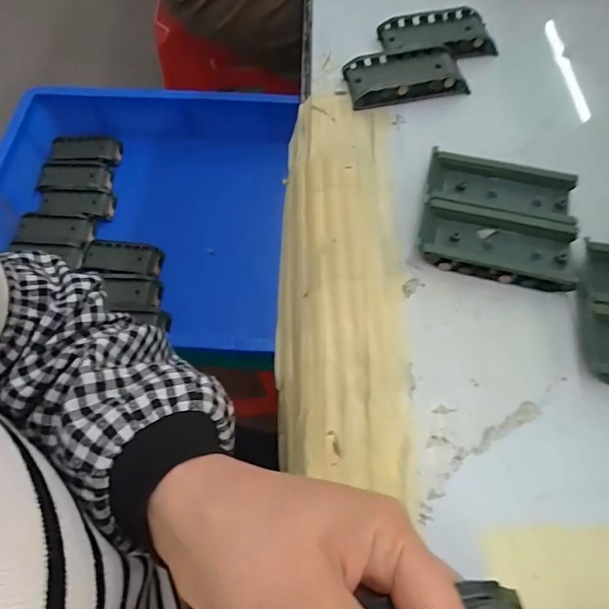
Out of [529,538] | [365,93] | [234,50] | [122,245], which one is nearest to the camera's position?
[529,538]

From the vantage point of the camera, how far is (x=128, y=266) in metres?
0.567

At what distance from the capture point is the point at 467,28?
376 mm

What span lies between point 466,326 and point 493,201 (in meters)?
0.092

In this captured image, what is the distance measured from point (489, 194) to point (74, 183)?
549 mm

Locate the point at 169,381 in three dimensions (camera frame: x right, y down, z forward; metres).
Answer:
(-0.064, 0.037, 0.211)

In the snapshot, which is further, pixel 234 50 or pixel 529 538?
pixel 234 50

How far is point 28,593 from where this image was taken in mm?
133

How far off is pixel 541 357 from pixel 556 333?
0.020 m

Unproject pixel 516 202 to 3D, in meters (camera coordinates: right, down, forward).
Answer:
(0.143, -0.069, 0.299)

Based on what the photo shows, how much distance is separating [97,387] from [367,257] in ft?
0.569

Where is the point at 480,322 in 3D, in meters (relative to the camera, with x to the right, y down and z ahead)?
(0.108, 0.011, 0.272)

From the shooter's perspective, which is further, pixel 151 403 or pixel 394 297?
pixel 394 297

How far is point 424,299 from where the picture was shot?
0.916 feet

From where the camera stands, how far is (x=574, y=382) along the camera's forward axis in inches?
9.95

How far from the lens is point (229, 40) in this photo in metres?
0.854

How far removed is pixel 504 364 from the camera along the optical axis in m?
0.259

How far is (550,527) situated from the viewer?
0.726 feet

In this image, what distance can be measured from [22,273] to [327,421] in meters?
0.198

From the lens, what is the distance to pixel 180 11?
0.824 metres

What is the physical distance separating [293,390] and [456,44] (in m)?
0.319

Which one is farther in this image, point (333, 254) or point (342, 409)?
point (333, 254)

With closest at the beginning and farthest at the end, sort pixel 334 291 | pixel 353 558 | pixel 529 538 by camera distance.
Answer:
pixel 353 558 → pixel 529 538 → pixel 334 291
